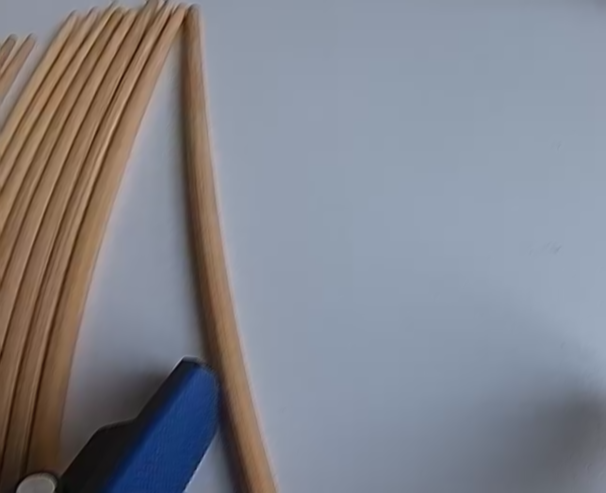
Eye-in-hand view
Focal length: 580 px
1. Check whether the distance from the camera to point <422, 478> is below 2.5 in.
no
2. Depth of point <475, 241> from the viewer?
about 5.4 in
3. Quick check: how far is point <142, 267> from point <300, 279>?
about 1.6 in
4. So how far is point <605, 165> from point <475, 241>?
about 1.8 in
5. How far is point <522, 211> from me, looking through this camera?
about 5.5 in
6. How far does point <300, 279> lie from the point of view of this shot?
about 5.4 in
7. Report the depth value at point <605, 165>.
about 5.6 in
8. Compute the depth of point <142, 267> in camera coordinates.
about 5.7 in
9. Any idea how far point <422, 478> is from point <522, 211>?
about 2.8 in
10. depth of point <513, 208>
about 5.5 in
